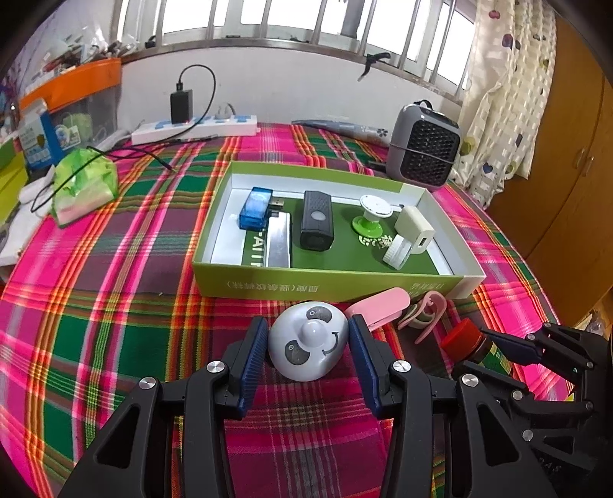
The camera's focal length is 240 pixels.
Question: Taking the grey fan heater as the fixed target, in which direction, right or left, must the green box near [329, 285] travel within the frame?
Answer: Right.

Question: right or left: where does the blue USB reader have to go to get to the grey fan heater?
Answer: Right.

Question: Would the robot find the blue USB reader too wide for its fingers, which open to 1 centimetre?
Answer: Yep.

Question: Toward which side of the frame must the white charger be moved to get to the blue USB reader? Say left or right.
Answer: Left.

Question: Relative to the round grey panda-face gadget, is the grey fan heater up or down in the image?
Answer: Up.

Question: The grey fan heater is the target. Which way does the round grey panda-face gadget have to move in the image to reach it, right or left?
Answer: Right.

